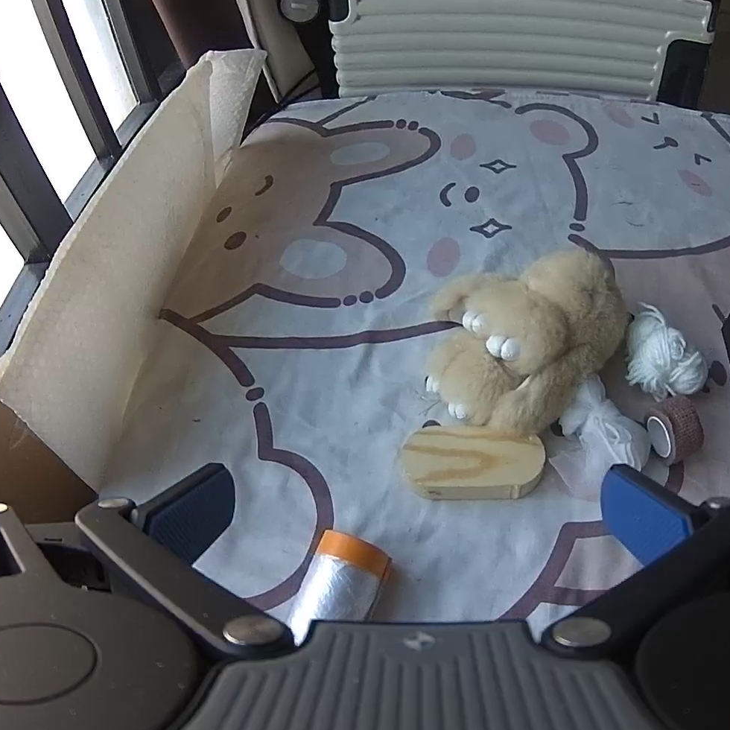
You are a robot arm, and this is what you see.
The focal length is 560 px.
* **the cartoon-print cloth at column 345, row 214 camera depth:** 0.535 meters
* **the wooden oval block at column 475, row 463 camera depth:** 0.350 meters
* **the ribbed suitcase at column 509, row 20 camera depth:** 0.577 meters
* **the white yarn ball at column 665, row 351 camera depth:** 0.361 meters
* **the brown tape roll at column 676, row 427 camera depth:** 0.333 meters
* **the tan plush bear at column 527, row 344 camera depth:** 0.348 meters
